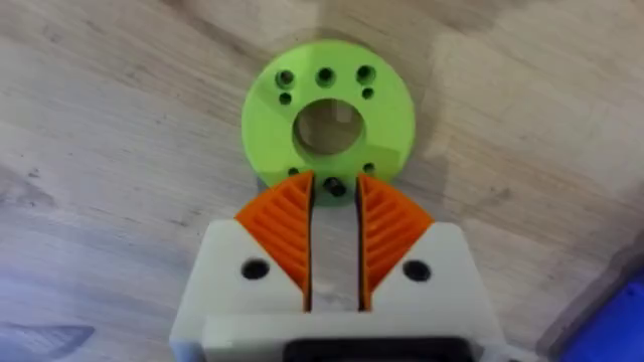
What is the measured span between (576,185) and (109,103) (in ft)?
0.918

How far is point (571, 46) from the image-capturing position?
0.642ft

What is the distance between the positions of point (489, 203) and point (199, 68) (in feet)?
0.623

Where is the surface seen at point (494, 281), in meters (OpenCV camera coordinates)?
(0.119, 0.075, 0.260)

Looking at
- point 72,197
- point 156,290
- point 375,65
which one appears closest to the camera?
point 375,65

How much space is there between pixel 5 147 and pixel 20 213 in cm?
4.3

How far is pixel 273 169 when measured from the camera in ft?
0.657

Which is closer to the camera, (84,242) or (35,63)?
(35,63)

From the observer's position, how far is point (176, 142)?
20.9 centimetres

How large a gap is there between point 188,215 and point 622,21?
0.265m

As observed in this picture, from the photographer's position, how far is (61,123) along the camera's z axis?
20.1cm

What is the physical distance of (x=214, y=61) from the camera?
0.627ft

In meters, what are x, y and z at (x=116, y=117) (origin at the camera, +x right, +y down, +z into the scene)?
(-0.115, -0.032, 0.201)

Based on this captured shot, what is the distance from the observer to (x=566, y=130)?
21.5 cm

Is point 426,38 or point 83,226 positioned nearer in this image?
point 426,38

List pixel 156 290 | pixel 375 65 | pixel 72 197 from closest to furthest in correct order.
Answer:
pixel 375 65 → pixel 72 197 → pixel 156 290

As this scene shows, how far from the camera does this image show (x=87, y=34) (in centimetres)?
18.3

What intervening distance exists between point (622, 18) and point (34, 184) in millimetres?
338

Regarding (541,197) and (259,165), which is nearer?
(259,165)

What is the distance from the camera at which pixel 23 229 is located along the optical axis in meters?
0.228

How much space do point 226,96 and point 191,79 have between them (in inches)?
0.77

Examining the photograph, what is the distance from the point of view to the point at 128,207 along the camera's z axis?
0.738 feet

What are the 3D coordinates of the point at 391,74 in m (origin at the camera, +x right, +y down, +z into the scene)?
(0.034, -0.052, 0.189)
